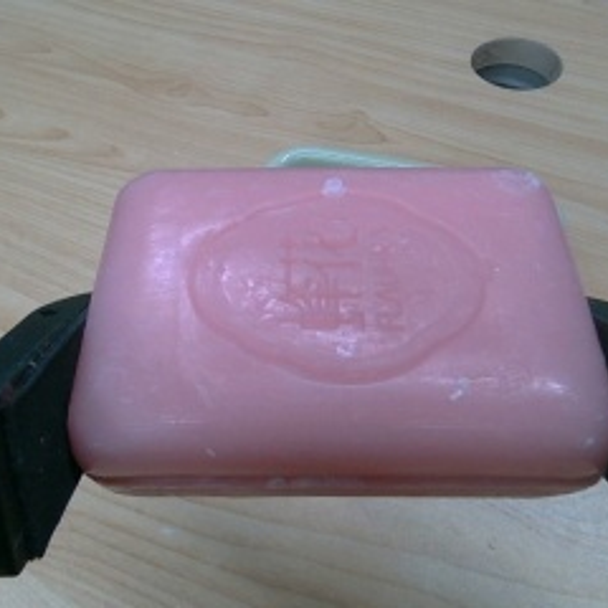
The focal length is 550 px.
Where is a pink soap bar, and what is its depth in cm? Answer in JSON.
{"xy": [340, 348], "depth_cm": 7.6}
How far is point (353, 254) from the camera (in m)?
0.084
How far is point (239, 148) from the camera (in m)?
0.291
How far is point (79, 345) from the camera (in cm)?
8.2
